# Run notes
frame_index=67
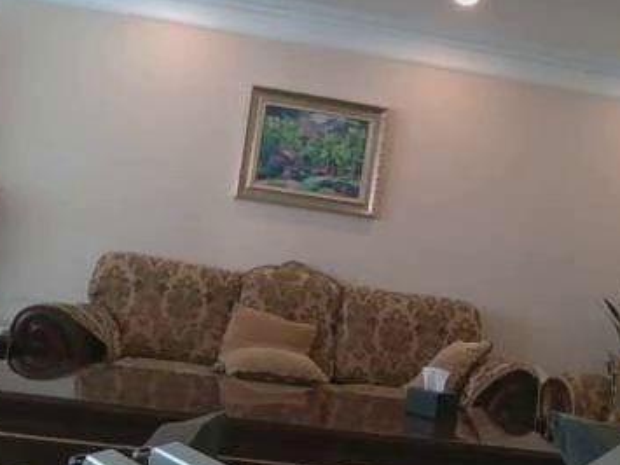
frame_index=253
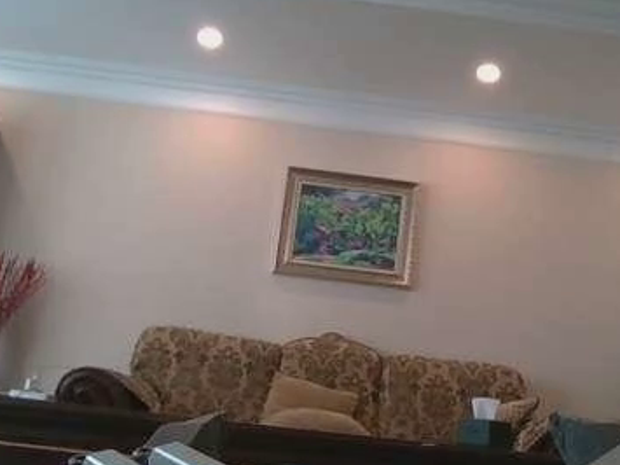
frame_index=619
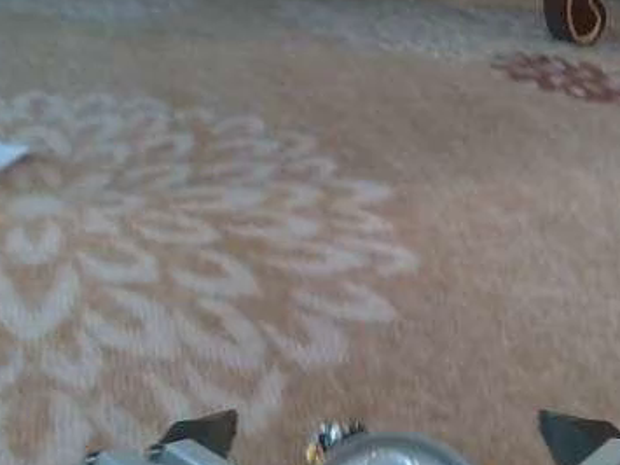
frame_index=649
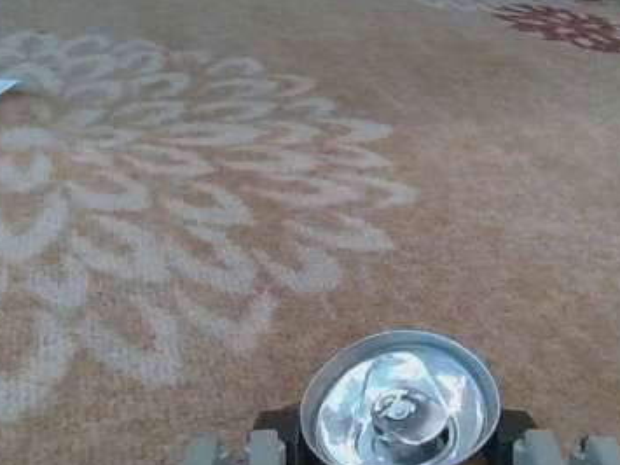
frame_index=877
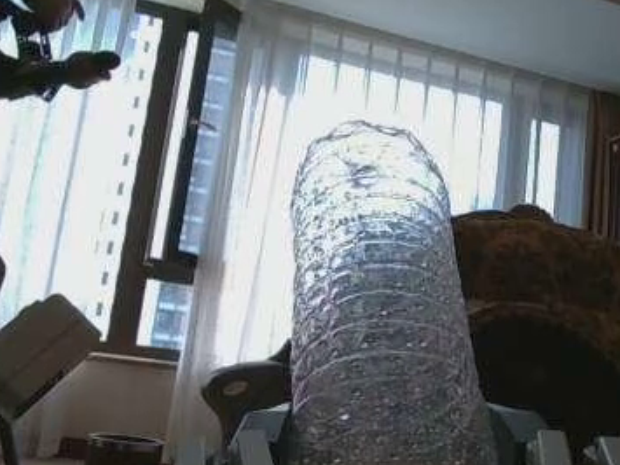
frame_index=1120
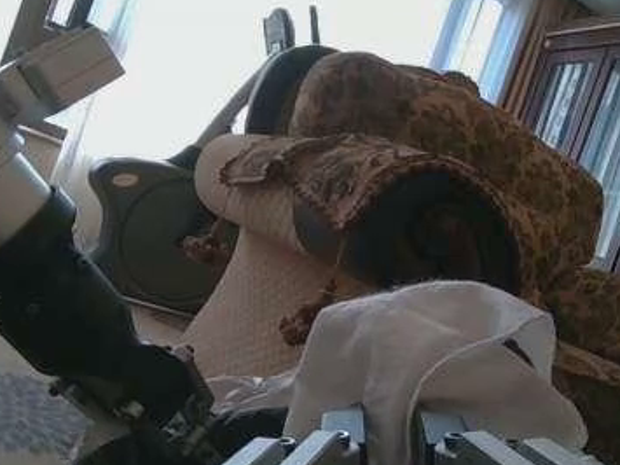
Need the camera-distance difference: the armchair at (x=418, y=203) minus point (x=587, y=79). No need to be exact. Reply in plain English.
I'd say -2.5 m.
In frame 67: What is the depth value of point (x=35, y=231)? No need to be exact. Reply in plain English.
Roughly 3.8 m from the viewpoint.
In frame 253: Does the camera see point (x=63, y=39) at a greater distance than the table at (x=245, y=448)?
yes
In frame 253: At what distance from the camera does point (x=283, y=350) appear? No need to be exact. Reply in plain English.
That's 3.6 m.
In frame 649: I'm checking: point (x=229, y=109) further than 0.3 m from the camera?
yes
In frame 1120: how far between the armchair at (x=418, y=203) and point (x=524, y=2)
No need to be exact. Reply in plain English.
approx 3.5 m
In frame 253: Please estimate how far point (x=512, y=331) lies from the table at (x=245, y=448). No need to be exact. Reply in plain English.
2.6 m or so.
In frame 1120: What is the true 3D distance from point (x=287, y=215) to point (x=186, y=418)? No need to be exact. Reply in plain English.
approx 0.9 m
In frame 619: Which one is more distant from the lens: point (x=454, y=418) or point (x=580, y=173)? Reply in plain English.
Point (x=580, y=173) is further.
